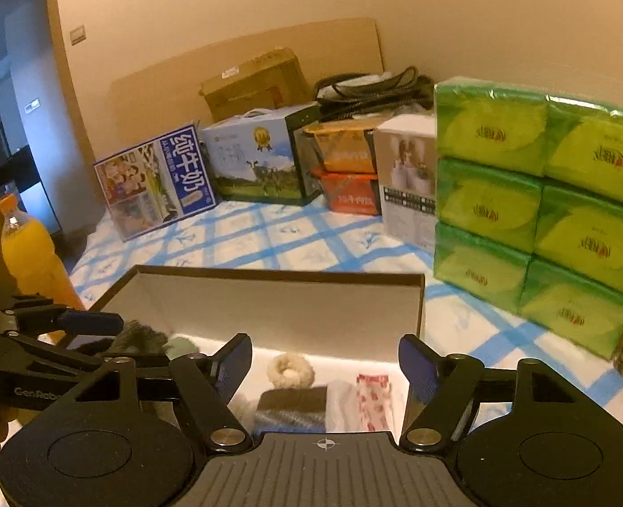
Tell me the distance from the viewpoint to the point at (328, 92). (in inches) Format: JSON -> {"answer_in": 48.6}
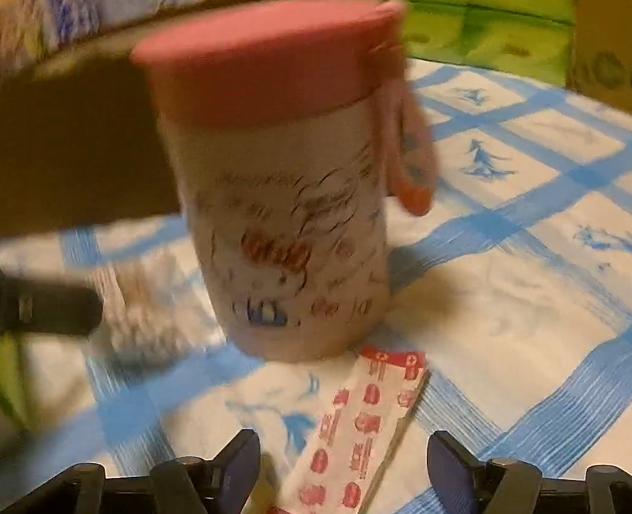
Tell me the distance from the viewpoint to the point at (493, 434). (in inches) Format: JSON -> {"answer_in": 6.2}
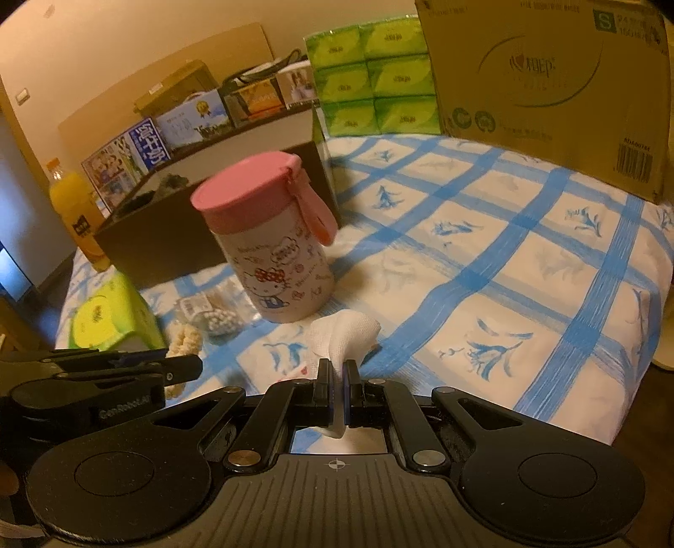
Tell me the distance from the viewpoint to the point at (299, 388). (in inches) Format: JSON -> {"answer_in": 4.0}
